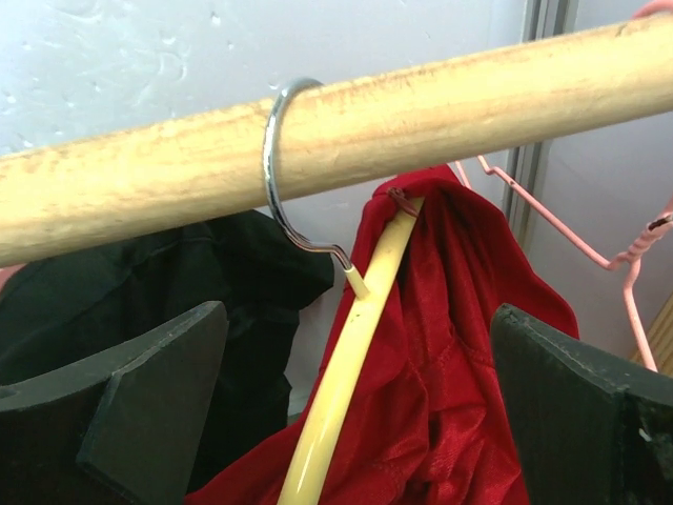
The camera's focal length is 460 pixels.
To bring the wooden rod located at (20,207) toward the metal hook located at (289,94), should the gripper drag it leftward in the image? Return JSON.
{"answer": "no"}
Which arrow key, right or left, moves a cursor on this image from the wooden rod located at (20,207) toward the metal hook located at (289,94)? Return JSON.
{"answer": "right"}
